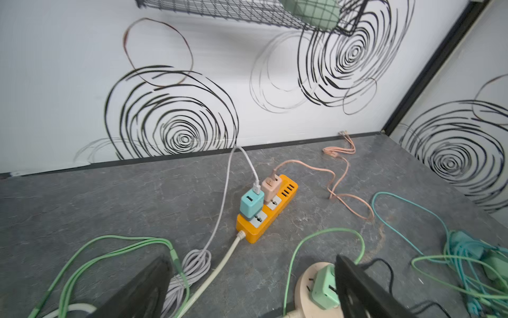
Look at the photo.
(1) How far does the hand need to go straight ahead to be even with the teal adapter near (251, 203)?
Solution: 6.9 inches
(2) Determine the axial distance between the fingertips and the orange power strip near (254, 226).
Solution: 6.9 inches
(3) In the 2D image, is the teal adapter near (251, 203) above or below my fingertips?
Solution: above
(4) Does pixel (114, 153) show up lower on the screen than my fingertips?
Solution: no
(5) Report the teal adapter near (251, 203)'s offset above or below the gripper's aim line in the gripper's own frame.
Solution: 4.1 inches down
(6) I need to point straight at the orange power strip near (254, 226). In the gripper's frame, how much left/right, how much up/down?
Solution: 0.3 inches to the right / 6.0 inches down
